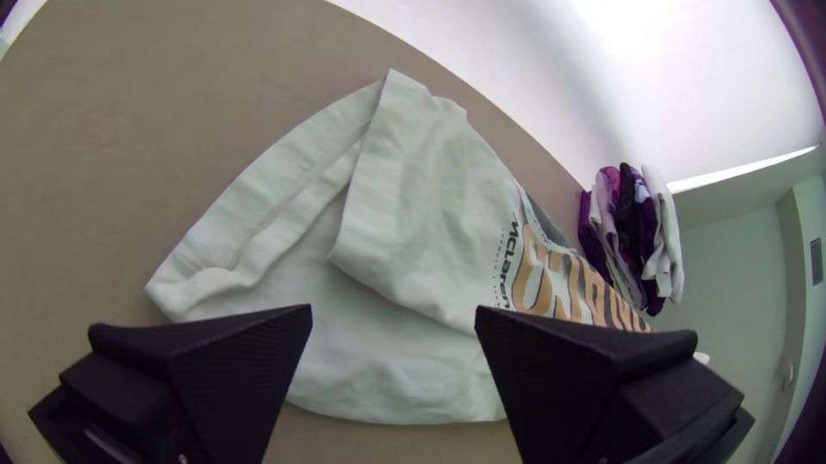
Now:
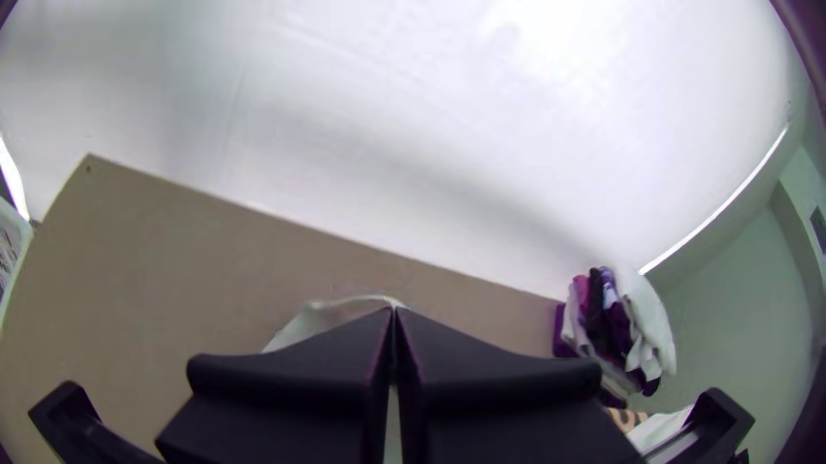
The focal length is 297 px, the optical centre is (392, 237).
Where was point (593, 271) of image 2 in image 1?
[623, 166]
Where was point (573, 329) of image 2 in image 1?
[600, 215]
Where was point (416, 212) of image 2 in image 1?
[471, 41]
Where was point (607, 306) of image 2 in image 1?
[639, 199]
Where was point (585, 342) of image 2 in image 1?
[612, 230]
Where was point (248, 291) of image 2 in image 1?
[283, 61]
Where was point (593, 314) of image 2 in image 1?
[624, 204]
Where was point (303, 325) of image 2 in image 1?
[352, 108]
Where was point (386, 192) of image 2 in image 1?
[447, 10]
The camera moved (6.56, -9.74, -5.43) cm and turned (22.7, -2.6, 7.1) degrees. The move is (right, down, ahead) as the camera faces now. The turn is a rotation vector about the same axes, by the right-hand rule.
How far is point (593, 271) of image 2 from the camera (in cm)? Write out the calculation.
Same point in image 1: (623, 166)
Lens distortion: too large to triangulate
Depth by eye ≈ 54.9 cm
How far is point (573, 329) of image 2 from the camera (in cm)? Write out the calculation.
Same point in image 1: (600, 215)
Lens distortion: too large to triangulate
Depth by eye ≈ 49.8 cm
